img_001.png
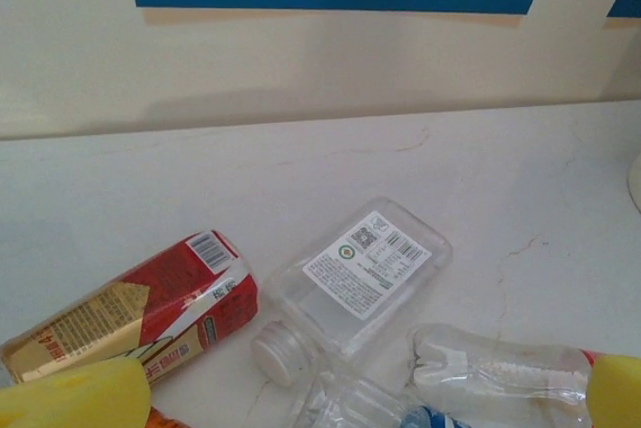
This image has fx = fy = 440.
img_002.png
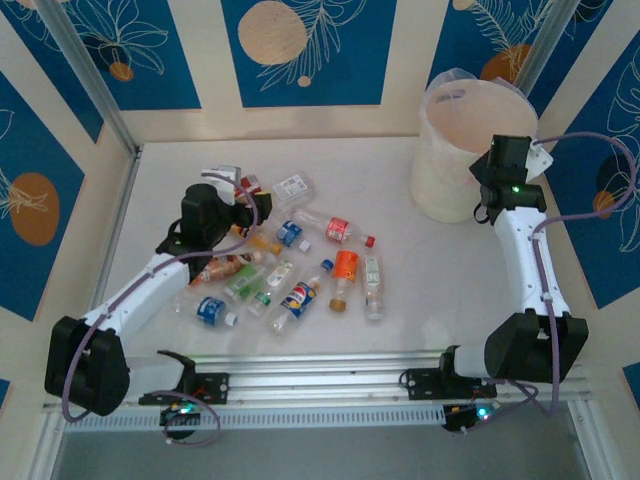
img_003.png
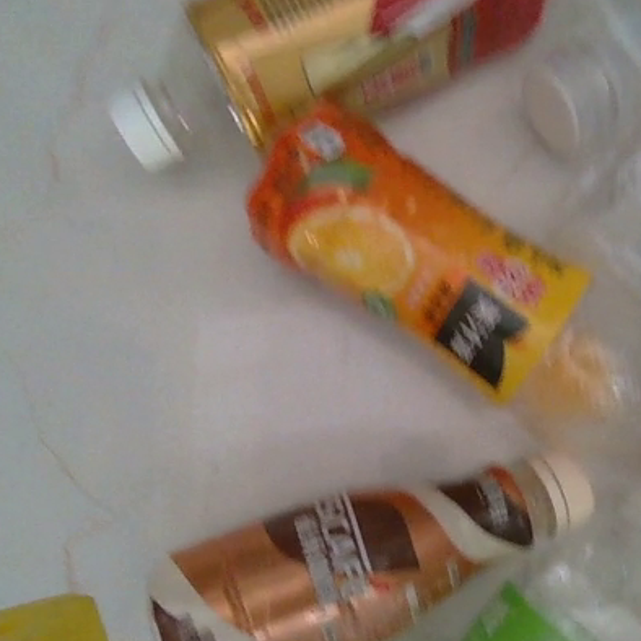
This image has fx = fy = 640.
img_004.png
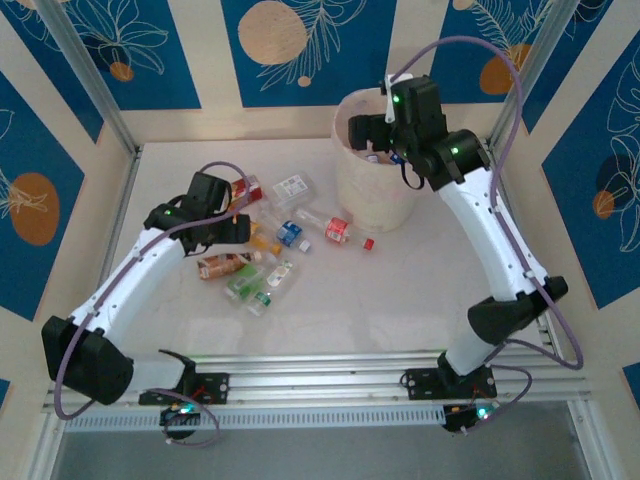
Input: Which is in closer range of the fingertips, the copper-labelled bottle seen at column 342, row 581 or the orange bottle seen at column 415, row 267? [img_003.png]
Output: The copper-labelled bottle
